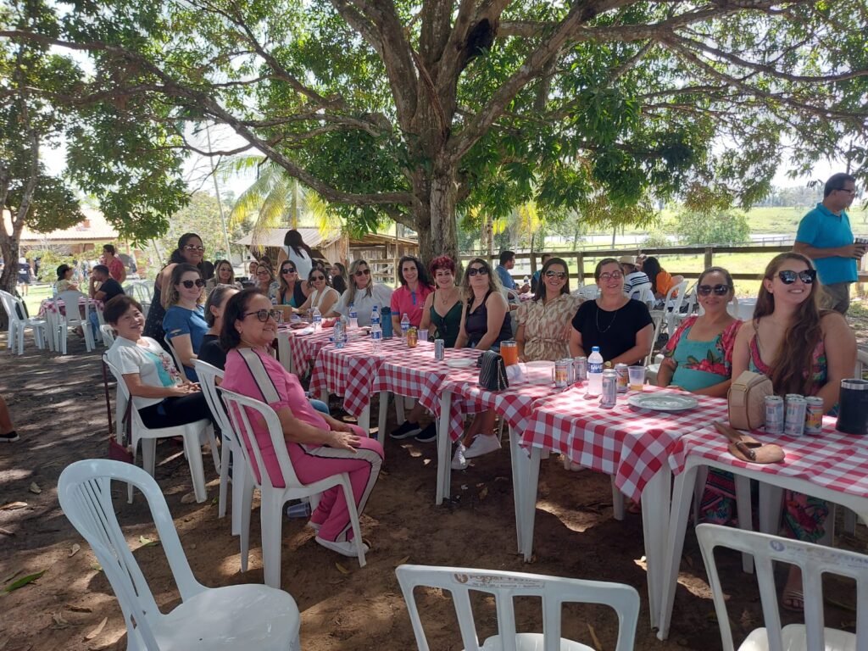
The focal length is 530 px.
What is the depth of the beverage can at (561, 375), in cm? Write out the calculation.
Edge pixels: (562, 359), (563, 389)
Physical size ≈ 16.0 cm
Size in the image = √((563 − 562)² + (389 − 359)²) = 30 px
Depth = focal length × physical size / size in the image = 530 × 16.0 / 30 = 282.7 cm
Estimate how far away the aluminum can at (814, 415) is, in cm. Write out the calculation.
Edge pixels: (815, 396), (813, 434)
Physical size ≈ 14.6 cm
Size in the image = √((815 − 813)² + (434 − 396)²) = 38 px
Depth = focal length × physical size / size in the image = 530 × 14.6 / 38 = 203.6 cm
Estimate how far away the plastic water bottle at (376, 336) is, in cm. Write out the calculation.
Edge pixels: (376, 313), (376, 354)
Physical size ≈ 34.7 cm
Size in the image = 354 − 313 = 41 px
Depth = focal length × physical size / size in the image = 530 × 34.7 / 41 = 448.6 cm
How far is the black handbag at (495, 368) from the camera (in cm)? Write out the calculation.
Edge pixels: (493, 350), (493, 391)
Physical size ≈ 22.0 cm
Size in the image = 391 − 350 = 41 px
Depth = focal length × physical size / size in the image = 530 × 22.0 / 41 = 284.4 cm
